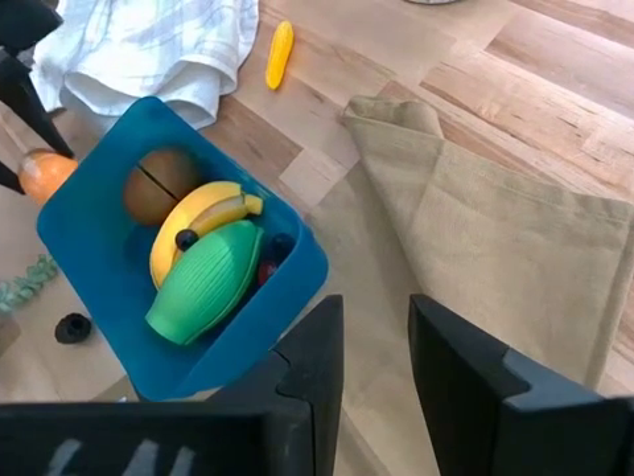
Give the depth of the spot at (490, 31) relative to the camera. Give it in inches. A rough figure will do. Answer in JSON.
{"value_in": 12}
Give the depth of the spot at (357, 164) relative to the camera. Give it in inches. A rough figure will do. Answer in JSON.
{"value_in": 12}
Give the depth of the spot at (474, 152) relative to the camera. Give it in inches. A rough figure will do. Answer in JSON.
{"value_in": 11}
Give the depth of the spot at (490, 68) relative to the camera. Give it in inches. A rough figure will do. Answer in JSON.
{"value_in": 12}
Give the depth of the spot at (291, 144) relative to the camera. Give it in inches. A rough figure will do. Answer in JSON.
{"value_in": 13}
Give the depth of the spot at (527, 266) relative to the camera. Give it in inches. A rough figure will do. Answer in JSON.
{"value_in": 10}
